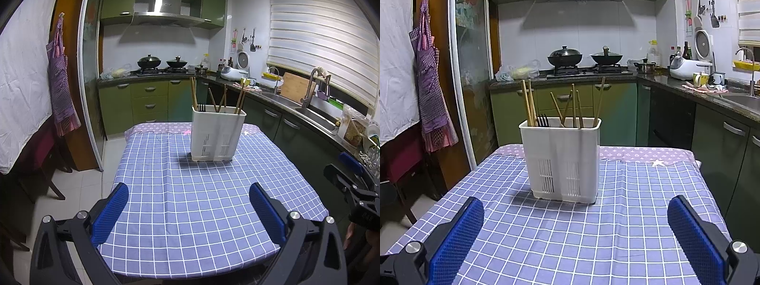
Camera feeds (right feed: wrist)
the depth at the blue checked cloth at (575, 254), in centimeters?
It's 31.2 centimeters away.

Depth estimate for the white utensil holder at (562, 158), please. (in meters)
About 0.402 meters.

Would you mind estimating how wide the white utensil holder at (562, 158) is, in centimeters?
Something like 14.3 centimeters.

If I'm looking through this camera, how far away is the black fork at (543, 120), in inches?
Its depth is about 17.6 inches.

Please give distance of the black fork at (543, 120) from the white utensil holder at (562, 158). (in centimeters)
About 9.4 centimeters apart.

